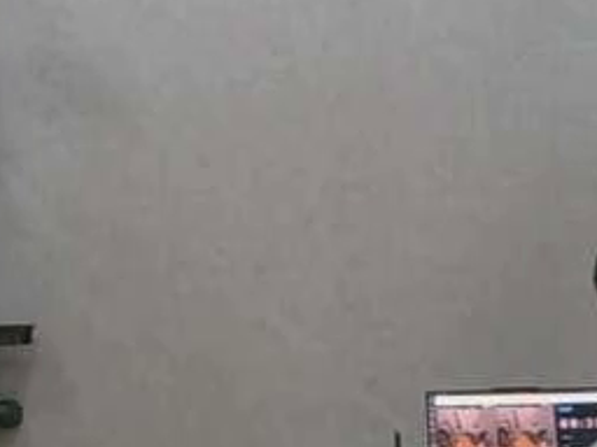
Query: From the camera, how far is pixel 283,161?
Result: Approximately 1.9 m
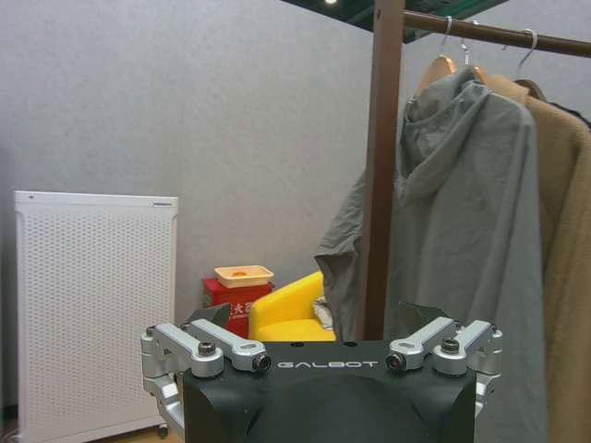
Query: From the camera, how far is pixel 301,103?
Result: Approximately 2.1 m
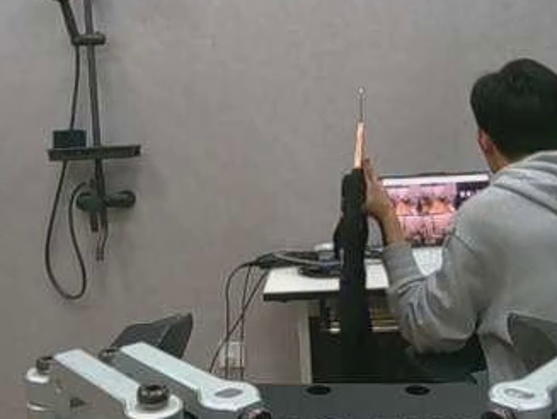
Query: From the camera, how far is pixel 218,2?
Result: Approximately 2.2 m
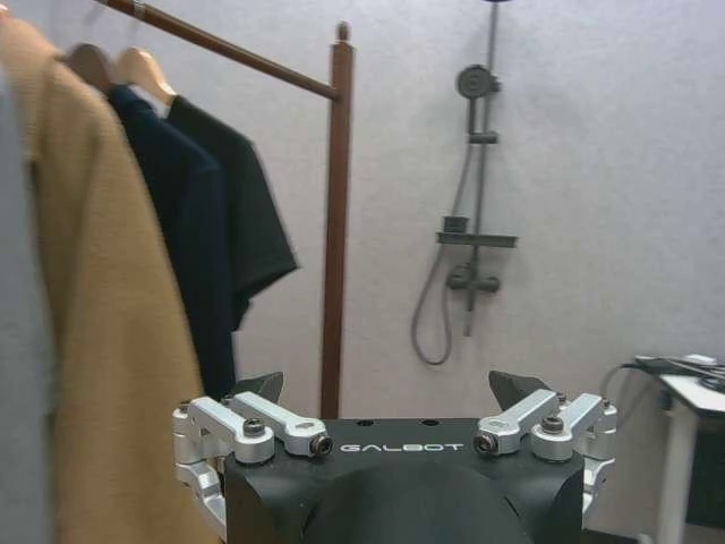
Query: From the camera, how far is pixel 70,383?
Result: Approximately 0.4 m
